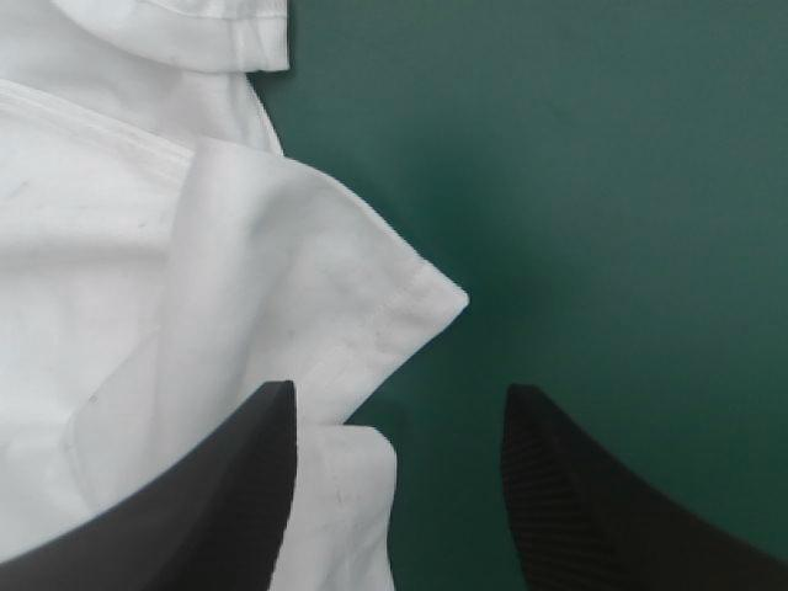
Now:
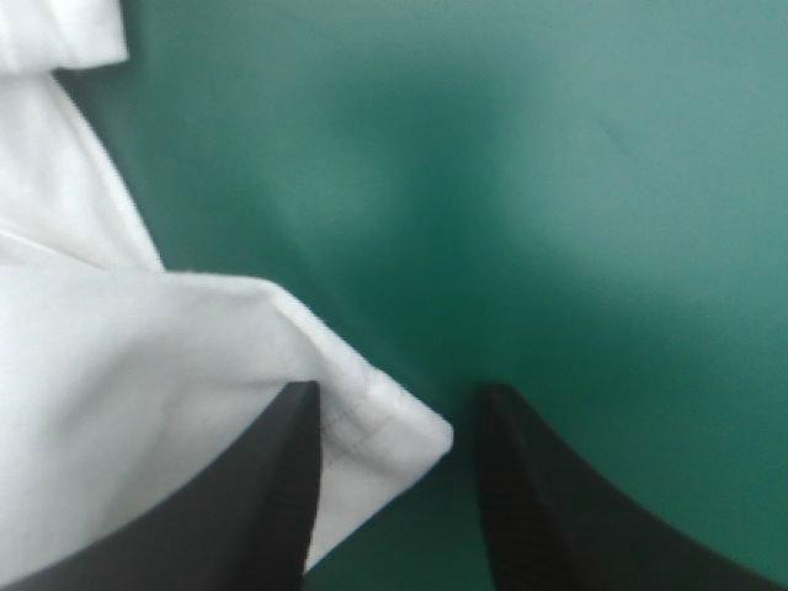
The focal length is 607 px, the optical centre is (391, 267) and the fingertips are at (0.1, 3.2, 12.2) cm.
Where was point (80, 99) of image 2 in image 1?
[259, 91]
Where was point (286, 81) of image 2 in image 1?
[374, 85]
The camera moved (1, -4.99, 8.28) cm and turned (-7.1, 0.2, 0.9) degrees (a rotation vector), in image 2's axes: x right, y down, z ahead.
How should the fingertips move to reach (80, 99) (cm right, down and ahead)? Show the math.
In image 1: (259, 91)
Lens distortion: small
With the camera's turn undone = (259, 91) rotated by (7.1, -0.2, -0.9) degrees = (247, 8)
Parallax in x = 247 - 80 = 167 px
Pixels from centre = 247 - 391 = -144 px
Depth = (focal length · move right - pixels from centre · move ahead) / parallax = (607 · 1 - (-144) · 8.28) / 167 = (607 - (-1192.32)) / 167 = 1799.32 / 167 = 10.8 cm
Right of the camera = (x - centre x) · depth / focal length = (80 - 391) · 10.8 / 607 = -5.5 cm
Down from the camera = (y - centre y) · depth / focal length = (99 - 267) · 10.8 / 607 = -3.0 cm
Offset = (right, down, depth) - fingertips = (-5.5, -3.0, 10.8) - (0.1, 3.2, 12.2) = (-5.6, -6.2, -1.4) cm
Between the fingers? no
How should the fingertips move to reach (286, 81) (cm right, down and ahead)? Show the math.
In image 1: (374, 85)
Lens distortion: small
With the camera's turn undone = (374, 85) rotated by (7.1, -0.2, -0.9) degrees = (367, 0)
Parallax in x = 367 - 286 = 81 px
Pixels from centre = 367 - 391 = -24 px
Depth = (focal length · move right - pixels from centre · move ahead) / parallax = (607 · 1 - (-24) · 8.28) / 81 = (607 - (-198.72)) / 81 = 805.72 / 81 = 9.9 cm
Right of the camera = (x - centre x) · depth / focal length = (286 - 391) · 9.9 / 607 = -1.7 cm
Down from the camera = (y - centre y) · depth / focal length = (81 - 267) · 9.9 / 607 = -3.0 cm
Offset = (right, down, depth) - fingertips = (-1.7, -3.0, 9.9) - (0.1, 3.2, 12.2) = (-1.8, -6.2, -2.3) cm
Between the fingers? no
